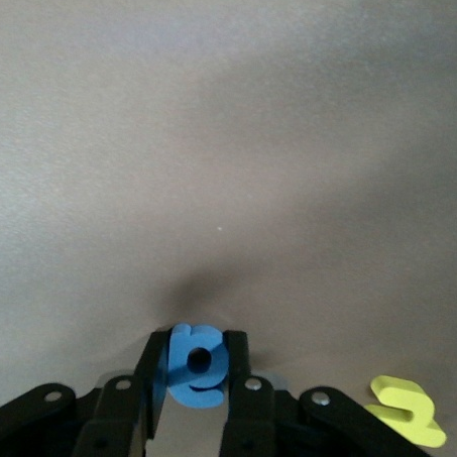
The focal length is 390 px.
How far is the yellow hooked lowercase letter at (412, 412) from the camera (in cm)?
15.9
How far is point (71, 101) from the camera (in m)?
0.137
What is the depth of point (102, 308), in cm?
15.3
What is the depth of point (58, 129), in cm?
13.9
